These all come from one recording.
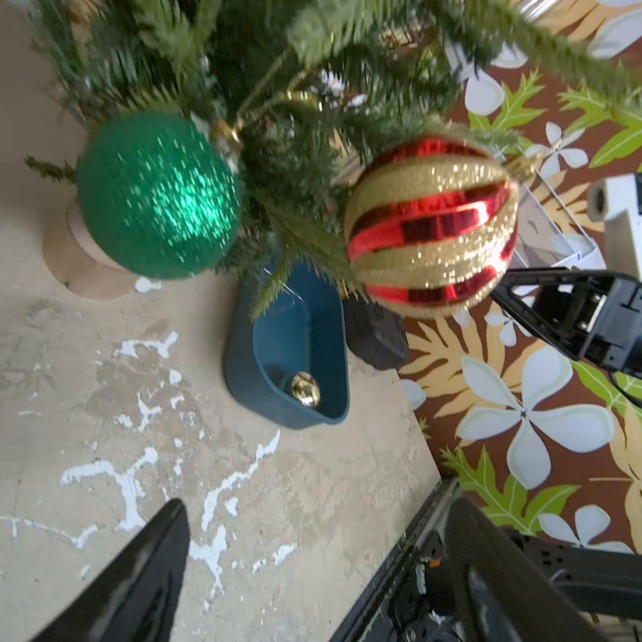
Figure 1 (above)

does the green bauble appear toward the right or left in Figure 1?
Left
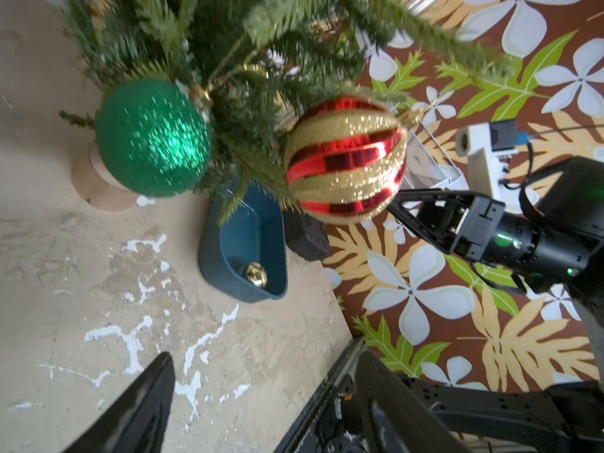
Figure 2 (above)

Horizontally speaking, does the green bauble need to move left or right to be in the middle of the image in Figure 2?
Right
